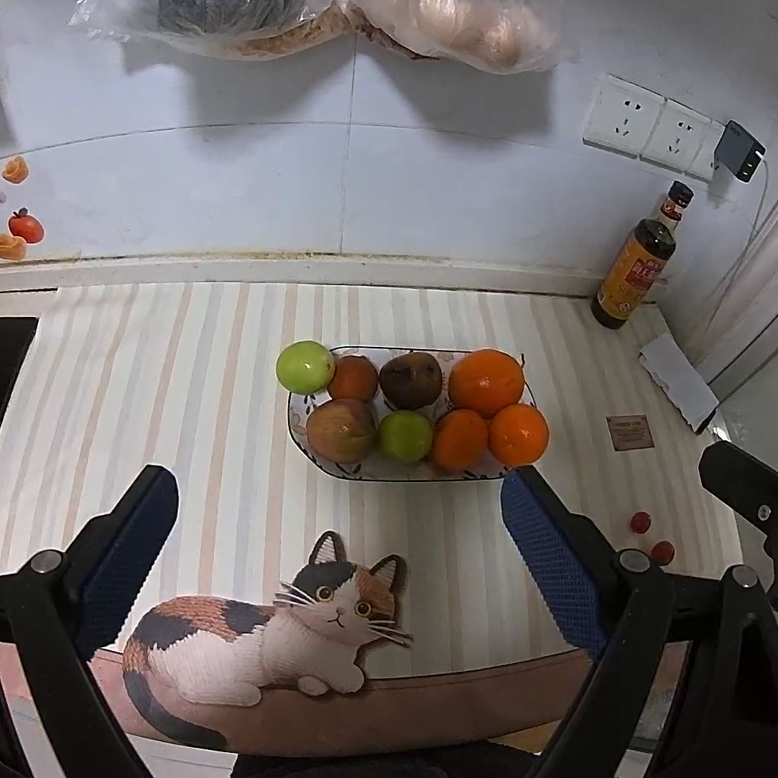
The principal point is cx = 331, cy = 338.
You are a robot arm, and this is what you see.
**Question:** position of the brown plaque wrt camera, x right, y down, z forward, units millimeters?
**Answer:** (383, 114, 472)

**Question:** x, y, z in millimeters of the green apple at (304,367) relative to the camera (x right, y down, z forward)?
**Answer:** (-31, 21, 424)

